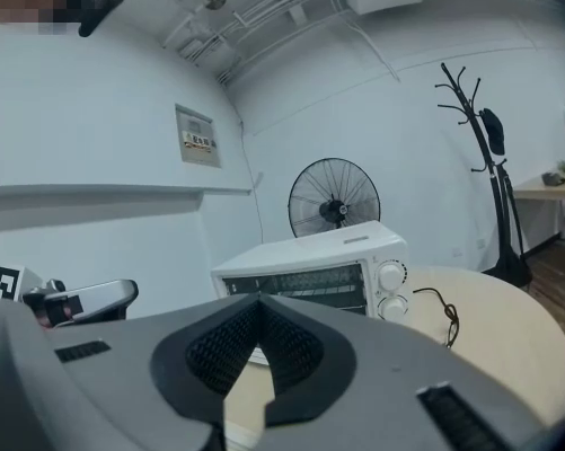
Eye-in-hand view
Is the distance from the camera to the floor fan located at [335, 199] smaller than the distance from the camera to the oven located at [314, 263]? No.
Is the distance from the camera to the spot at pixel [161, 293] smaller than the distance from the camera to the spot at pixel [252, 97]? Yes.
Is the distance from the camera to the spot at pixel [253, 221] smaller than the distance from the camera to the spot at pixel [376, 159]? No.
Is the distance from the camera to the spot at pixel [229, 249] smaller than the distance from the camera to the spot at pixel [283, 229]? Yes.
Please tell me the depth of the spot at pixel [268, 217] as seen from the camera. (in m) Roughly is fine. Answer in a sentence. Along the camera's viewing axis, the spot at pixel [268, 217] is 1.8m out.
Report the point-to-point distance between the spot at pixel [376, 159] and the oven located at [314, 263]. (in m) Roughly is fine. Answer in a sentence. Between the spot at pixel [376, 159] and the oven located at [314, 263], the distance is 1.5m.
From the spot at pixel [229, 249], how far is the floor fan located at [335, 199] (m)? Roughly is fine. Answer in a sentence. The Euclidean distance from the spot at pixel [229, 249] to the floor fan located at [335, 199] measures 1.0m.
